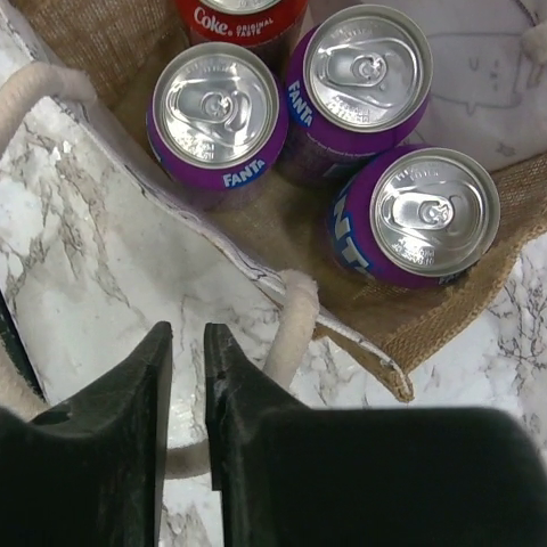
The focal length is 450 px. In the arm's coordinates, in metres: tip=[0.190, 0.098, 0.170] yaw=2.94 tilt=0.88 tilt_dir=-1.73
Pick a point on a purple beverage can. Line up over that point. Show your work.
Purple beverage can: at (219, 113)
Where the gripper would land: (208, 301)
Gap right in the image ≈ 0.010 m
Gap up in the image ≈ 0.087 m
Image right, in the arm's axes = (cos(yaw), sin(yaw)) = (cos(2.94), sin(2.94)) = (-0.980, 0.200)
Image up, in the arm's axes = (-sin(yaw), cos(yaw)) = (-0.200, -0.980)
Move = gap right × image right + gap up × image up = 0.010 × (-0.980, 0.200) + 0.087 × (-0.200, -0.980) = (-0.027, -0.083) m
Goal = tip + move = (0.190, 0.098) + (-0.027, -0.083) = (0.163, 0.015) m
Distance to move = √((-0.027)² + (-0.083)²) = 0.087 m
Already lined up (within 0.02 m)? 0.087 ≥ 0.02, so no
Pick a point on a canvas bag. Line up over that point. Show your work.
Canvas bag: at (120, 40)
Where the gripper would land: (208, 301)
Gap right in the image ≈ -0.041 m
Gap up in the image ≈ 0.139 m
Image right, in the arm's axes = (cos(yaw), sin(yaw)) = (cos(2.94), sin(2.94)) = (-0.980, 0.200)
Image up, in the arm's axes = (-sin(yaw), cos(yaw)) = (-0.200, -0.980)
Move = gap right × image right + gap up × image up = -0.041 × (-0.980, 0.200) + 0.139 × (-0.200, -0.980) = (0.012, -0.144) m
Goal = tip + move = (0.190, 0.098) + (0.012, -0.144) = (0.202, -0.046) m
Distance to move = √(0.012² + (-0.144)²) = 0.144 m
Already lined up (within 0.02 m)? 0.144 ≥ 0.02, so no
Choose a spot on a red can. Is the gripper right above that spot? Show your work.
Red can: at (261, 25)
Where the gripper would land: (208, 301)
Gap right in the image ≈ 0.029 m
Gap up in the image ≈ 0.127 m
Image right, in the arm's axes = (cos(yaw), sin(yaw)) = (cos(2.94), sin(2.94)) = (-0.980, 0.200)
Image up, in the arm's axes = (-sin(yaw), cos(yaw)) = (-0.200, -0.980)
Move = gap right × image right + gap up × image up = 0.029 × (-0.980, 0.200) + 0.127 × (-0.200, -0.980) = (-0.054, -0.119) m
Goal = tip + move = (0.190, 0.098) + (-0.054, -0.119) = (0.136, -0.021) m
Distance to move = √((-0.054)² + (-0.119)²) = 0.131 m
Lined up (within 0.02 m)? 0.131 ≥ 0.02, so no
